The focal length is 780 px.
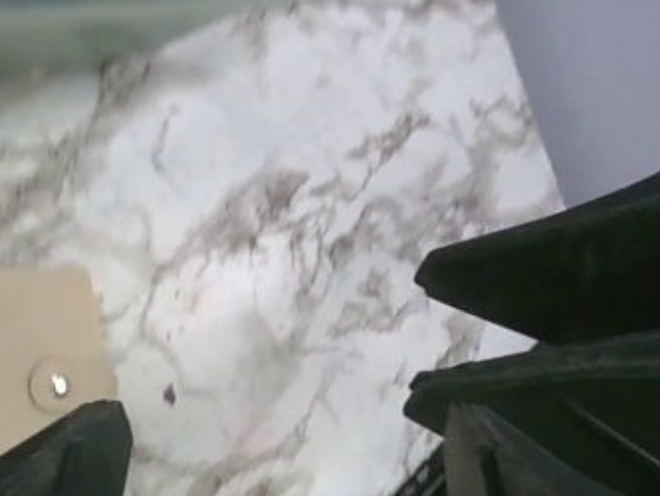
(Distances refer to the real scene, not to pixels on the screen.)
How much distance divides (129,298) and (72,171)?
0.067 metres

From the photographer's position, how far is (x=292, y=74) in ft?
1.637

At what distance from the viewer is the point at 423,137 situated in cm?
58.4

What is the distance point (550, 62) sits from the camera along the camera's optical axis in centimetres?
70.4

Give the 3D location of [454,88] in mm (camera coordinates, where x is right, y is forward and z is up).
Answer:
(98, 626, 124)

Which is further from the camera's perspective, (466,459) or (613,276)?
(613,276)

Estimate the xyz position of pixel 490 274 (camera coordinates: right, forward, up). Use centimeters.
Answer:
(4.8, 23.4, -0.8)

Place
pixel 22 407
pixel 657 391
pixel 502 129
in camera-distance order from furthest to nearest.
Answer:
pixel 502 129 → pixel 22 407 → pixel 657 391

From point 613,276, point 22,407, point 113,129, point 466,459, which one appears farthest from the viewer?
point 113,129

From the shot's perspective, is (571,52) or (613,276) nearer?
(613,276)

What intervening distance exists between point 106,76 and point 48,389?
16.2cm

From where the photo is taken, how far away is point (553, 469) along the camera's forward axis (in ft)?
0.347

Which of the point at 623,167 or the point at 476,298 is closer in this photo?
the point at 476,298

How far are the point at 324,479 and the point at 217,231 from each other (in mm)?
160

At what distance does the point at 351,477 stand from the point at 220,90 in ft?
0.800

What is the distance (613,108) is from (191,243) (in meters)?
0.434

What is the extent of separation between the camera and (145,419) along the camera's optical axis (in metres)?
0.379

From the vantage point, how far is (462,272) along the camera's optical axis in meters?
0.235

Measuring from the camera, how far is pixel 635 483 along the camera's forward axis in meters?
0.180

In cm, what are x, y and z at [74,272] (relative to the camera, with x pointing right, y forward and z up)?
(-12.0, 36.4, -1.2)

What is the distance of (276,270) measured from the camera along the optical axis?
1.505ft

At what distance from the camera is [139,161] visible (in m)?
0.407

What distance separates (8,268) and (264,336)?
150 mm
